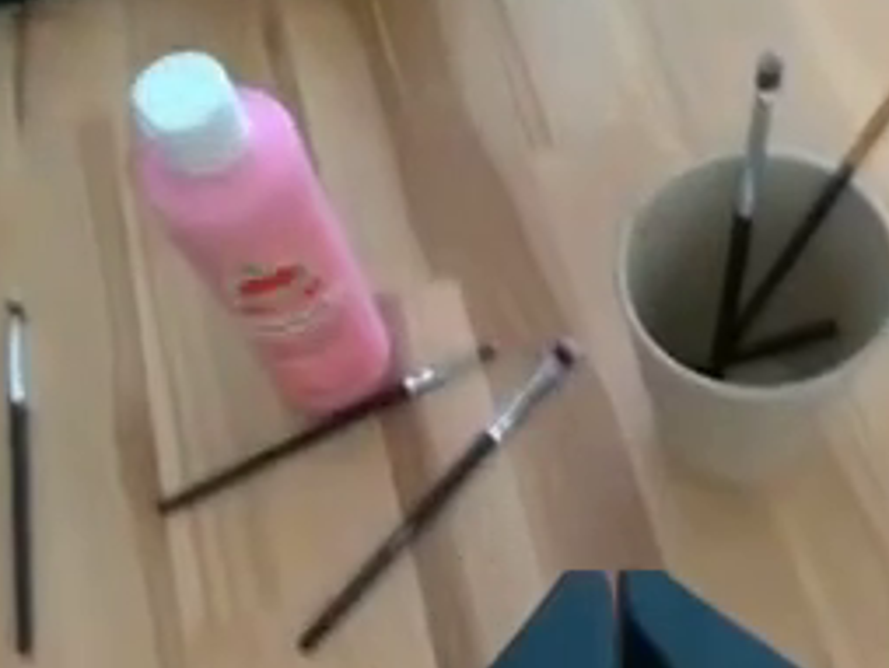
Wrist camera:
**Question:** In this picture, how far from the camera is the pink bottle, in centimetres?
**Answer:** About 31.9cm from the camera.

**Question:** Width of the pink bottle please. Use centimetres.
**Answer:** Just about 4.4cm.

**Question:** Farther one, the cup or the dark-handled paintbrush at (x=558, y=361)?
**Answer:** The dark-handled paintbrush is further.

